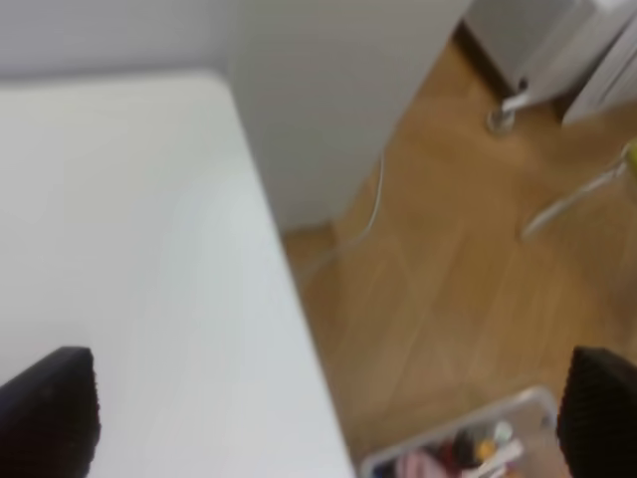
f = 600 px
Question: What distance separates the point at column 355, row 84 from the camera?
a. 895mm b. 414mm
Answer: a

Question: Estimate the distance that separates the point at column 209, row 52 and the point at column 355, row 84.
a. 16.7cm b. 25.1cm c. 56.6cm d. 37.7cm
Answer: b

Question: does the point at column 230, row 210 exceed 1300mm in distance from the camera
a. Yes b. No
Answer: b

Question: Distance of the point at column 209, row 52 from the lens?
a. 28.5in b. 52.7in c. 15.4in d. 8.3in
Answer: a

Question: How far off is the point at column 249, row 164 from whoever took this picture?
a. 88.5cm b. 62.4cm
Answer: b

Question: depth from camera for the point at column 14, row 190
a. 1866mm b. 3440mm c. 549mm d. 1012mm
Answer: c

